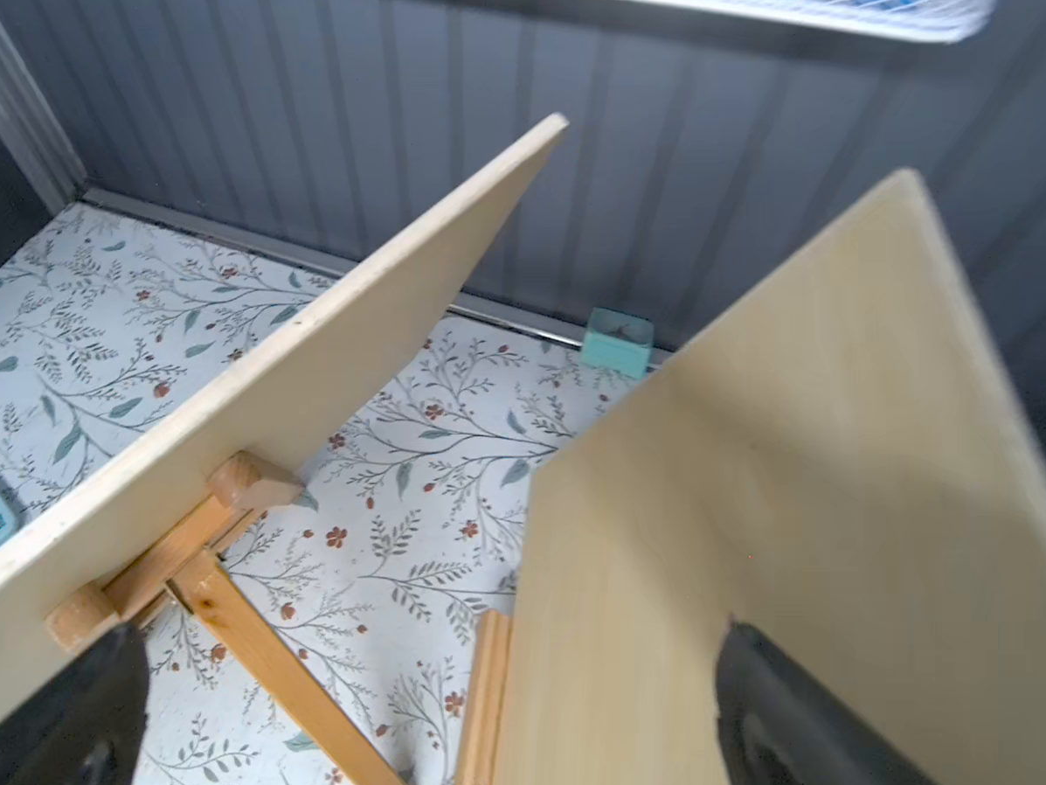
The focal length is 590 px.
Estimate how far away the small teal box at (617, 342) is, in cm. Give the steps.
Real size ≈ 6.0 cm
Edge pixels: (585, 333), (651, 352)
Size in pixels = √((651 − 585)² + (352 − 333)²) = 69 px
Depth = focal length × real size / size in pixels = 590 × 6.0 / 69 = 51.3 cm
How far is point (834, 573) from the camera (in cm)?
18.0
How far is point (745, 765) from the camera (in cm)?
9.3
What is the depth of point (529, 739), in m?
0.312
